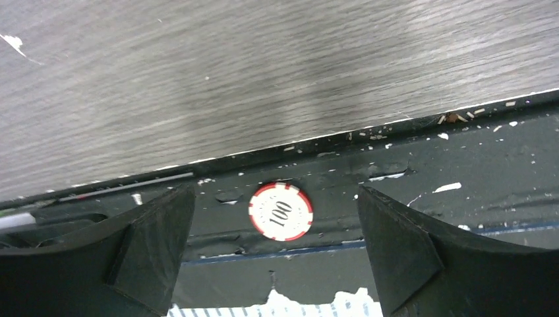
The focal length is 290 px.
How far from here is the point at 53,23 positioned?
168 mm

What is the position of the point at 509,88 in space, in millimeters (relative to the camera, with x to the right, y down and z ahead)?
(109, -33, 134)

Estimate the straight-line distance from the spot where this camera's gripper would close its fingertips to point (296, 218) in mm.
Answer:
35

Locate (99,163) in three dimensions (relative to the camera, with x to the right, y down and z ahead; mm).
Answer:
(-125, 3, 197)

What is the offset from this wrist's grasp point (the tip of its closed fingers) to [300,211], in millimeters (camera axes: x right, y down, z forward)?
(16, 14, 25)

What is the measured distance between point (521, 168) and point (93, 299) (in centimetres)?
18.7

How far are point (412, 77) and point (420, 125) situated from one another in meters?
0.03

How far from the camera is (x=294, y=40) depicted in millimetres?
145

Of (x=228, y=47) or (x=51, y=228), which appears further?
(x=51, y=228)

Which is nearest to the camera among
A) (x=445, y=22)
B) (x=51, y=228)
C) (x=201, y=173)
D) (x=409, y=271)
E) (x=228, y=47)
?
(x=409, y=271)

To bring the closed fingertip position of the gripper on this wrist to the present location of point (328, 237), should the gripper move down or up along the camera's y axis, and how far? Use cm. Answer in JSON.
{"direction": "down", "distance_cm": 3.1}

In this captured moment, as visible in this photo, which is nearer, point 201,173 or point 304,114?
point 304,114

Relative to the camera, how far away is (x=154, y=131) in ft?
0.59

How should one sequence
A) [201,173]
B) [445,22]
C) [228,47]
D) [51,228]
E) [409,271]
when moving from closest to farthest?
[409,271] < [445,22] < [228,47] < [201,173] < [51,228]

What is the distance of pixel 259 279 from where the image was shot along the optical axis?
0.20 meters

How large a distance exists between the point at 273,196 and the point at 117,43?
128 millimetres

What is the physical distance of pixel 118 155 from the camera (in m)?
0.19

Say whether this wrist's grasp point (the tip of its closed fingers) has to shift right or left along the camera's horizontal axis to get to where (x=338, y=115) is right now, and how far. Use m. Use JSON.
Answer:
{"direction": "right", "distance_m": 0.035}

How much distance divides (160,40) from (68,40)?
0.203 ft

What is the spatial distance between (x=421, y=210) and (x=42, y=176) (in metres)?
0.26

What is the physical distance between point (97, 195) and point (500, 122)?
0.846 feet

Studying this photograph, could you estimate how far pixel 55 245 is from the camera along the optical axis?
7.3 centimetres

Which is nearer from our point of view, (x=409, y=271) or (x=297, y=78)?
(x=409, y=271)

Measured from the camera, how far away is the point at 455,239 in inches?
3.02

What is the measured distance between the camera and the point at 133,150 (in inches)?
7.38

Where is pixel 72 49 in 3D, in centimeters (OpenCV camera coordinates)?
(-12.6, -6.7, 17.1)

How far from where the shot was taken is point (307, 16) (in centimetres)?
14.0
